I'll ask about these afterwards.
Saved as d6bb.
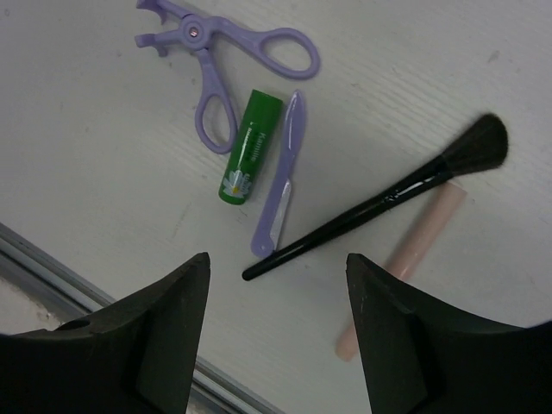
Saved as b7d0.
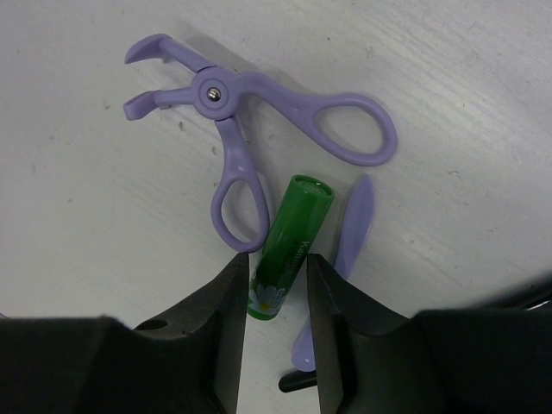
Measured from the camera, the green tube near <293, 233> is 0.134 m away.
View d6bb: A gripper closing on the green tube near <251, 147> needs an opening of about 0.017 m.
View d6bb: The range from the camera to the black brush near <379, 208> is 0.197 m.
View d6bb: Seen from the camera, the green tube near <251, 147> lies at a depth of 0.196 m.
